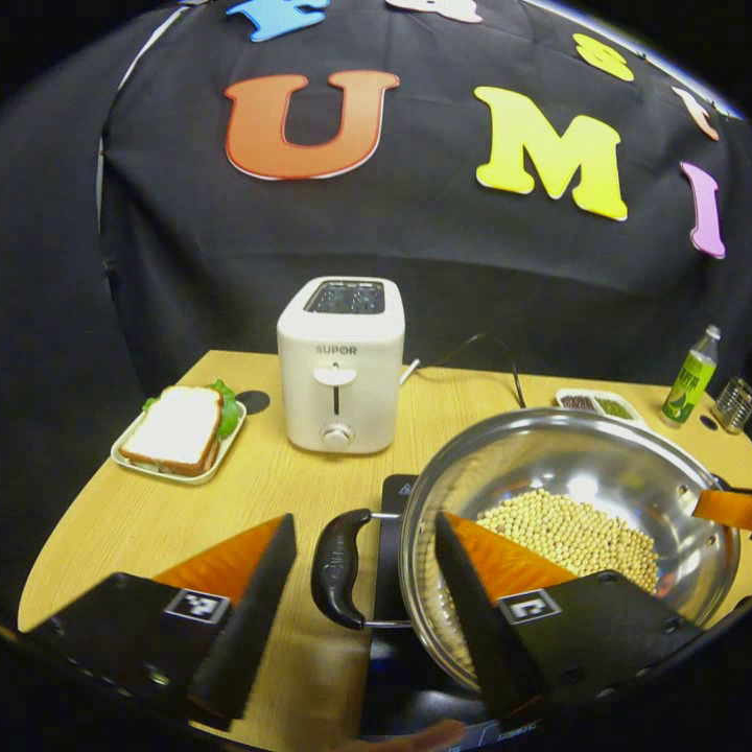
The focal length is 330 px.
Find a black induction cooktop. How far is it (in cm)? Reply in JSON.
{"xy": [393, 499], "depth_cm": 25.5}
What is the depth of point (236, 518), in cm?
26.4
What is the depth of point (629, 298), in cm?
59.4
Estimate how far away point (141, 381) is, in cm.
70.6
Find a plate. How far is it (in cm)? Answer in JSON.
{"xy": [194, 479], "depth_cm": 27.7}
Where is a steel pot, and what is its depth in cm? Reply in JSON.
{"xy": [596, 470], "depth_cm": 22.1}
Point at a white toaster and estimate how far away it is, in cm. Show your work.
Position in the image: (341, 366)
Endpoints: (279, 365), (402, 365)
Size in the image = 402 − 279 = 123 px
Physical size ≈ 11.6 cm
Distance = focal length × physical size / size in the image = 330 × 11.6 / 123 = 31.1 cm
